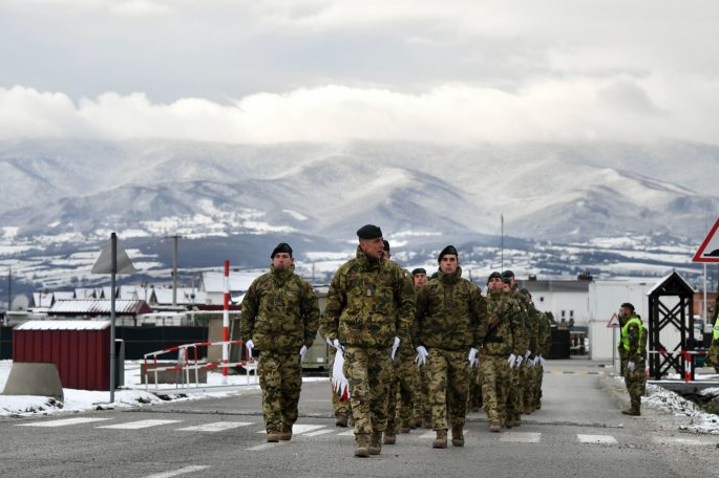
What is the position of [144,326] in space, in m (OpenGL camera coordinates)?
(-10.44, -4.25, -72.51)

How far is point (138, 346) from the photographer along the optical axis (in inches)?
2431

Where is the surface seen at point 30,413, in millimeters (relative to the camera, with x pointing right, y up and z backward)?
(-4644, -2470, -21126)

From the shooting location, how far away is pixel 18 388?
77.0 ft

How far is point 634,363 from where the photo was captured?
84.6 feet

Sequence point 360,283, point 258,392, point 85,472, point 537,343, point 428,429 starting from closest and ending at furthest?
point 85,472
point 360,283
point 428,429
point 537,343
point 258,392

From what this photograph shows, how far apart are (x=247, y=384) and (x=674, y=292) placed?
16830 mm

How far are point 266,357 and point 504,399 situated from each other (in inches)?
221

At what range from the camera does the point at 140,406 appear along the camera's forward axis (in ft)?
77.1

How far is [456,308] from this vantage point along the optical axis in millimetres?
16106

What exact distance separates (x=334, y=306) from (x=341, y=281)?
0.27 metres

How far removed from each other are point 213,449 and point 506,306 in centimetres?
696

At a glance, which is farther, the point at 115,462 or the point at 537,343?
the point at 537,343

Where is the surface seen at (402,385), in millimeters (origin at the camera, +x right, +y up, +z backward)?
(507, -1723, -17565)

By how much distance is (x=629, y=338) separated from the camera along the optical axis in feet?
84.7

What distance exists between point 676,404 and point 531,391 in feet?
22.3

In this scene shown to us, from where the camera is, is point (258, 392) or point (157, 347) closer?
point (258, 392)

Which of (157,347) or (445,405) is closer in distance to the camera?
(445,405)

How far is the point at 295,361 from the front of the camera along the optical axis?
1561 centimetres

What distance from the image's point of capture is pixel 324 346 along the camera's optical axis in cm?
4398

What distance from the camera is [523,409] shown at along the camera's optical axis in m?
24.9

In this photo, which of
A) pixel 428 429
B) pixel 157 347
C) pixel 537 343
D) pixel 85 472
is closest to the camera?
pixel 85 472

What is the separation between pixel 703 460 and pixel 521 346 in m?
6.00
